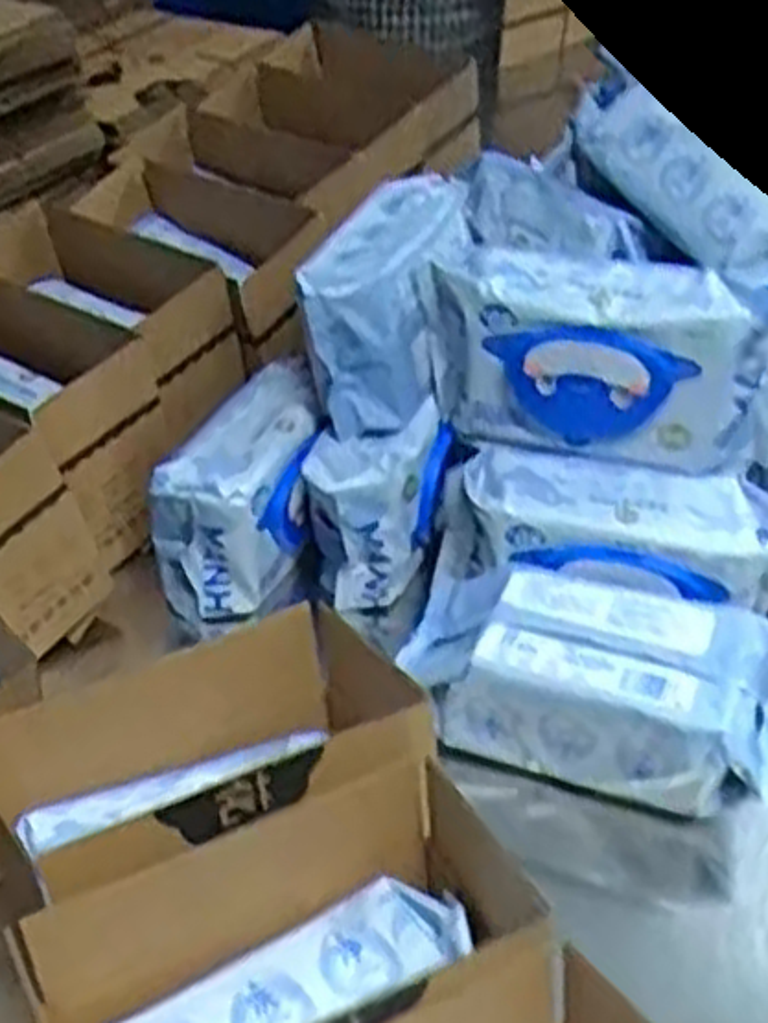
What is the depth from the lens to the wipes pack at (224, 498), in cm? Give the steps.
Edge pixels: (251, 377), (220, 634)
Actual size across the line of sight ≈ 18.2 cm
Apparent size = √((251 - 220)² + (634 - 377)²) = 259 px
Focal length ≈ 1250 px
Distance = focal length · actual size / apparent size = 1250 · 18.2 / 259 = 87.8 cm
